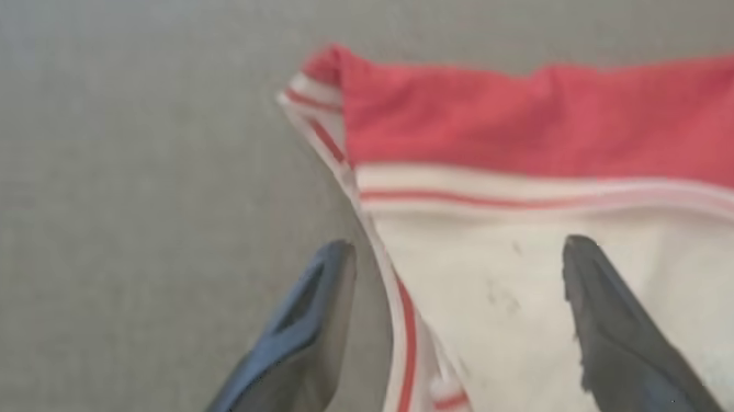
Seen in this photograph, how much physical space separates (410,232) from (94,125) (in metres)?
0.126

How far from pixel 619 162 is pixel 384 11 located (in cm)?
13.3

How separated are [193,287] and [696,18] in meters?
0.297

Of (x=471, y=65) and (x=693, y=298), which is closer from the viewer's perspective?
(x=693, y=298)

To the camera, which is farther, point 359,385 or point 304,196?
point 304,196

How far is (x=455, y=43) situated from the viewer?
253 millimetres

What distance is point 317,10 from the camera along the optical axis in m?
0.260

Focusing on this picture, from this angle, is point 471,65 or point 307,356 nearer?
point 307,356

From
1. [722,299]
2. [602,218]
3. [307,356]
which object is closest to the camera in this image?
[307,356]

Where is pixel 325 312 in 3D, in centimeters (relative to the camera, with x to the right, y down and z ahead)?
(-0.6, 1.7, 8.9)

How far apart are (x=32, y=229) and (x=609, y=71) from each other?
0.765 feet

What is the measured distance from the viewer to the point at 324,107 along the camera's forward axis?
8.82 inches

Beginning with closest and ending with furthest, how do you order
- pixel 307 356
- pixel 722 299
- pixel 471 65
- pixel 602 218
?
pixel 307 356 → pixel 722 299 → pixel 602 218 → pixel 471 65

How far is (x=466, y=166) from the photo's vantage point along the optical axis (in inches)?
7.85

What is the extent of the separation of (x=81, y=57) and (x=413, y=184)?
0.483ft

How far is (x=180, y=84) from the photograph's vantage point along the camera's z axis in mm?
230

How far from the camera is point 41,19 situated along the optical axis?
0.247 metres

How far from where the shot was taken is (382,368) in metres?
0.178

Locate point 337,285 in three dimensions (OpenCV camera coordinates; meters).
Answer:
(-0.005, 0.014, 0.096)

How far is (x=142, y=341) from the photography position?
178 millimetres

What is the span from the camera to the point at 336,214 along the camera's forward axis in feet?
0.666

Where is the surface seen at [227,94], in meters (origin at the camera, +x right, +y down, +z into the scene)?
(-0.055, -0.045, 0.229)

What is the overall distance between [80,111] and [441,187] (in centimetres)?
14.0
